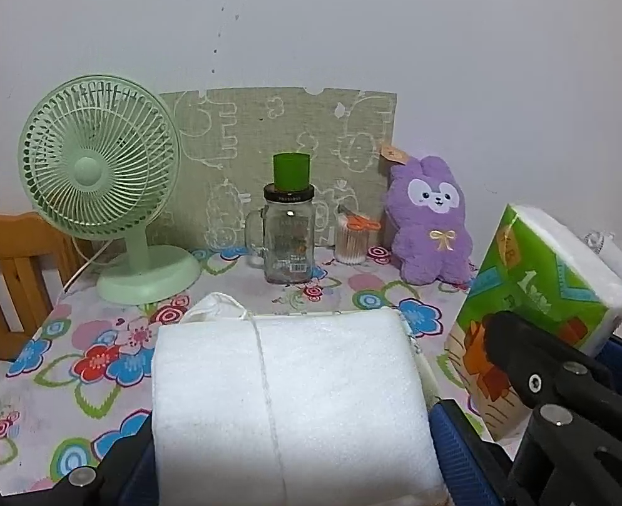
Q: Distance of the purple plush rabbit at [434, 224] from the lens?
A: 22.8 inches
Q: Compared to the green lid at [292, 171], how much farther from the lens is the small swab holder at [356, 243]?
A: 4.3 inches
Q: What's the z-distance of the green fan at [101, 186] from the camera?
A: 15.8 inches
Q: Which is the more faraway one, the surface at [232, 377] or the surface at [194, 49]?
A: the surface at [194, 49]
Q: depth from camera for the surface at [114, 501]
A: 2.3 inches
